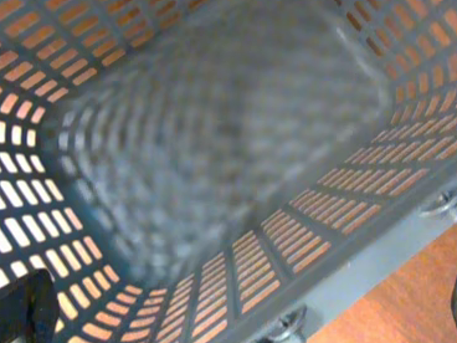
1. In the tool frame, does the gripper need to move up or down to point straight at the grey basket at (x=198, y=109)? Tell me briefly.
Go down.
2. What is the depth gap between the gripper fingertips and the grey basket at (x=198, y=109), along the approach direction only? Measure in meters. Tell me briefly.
About 0.352 m.
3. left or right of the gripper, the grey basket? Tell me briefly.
Easy: left.
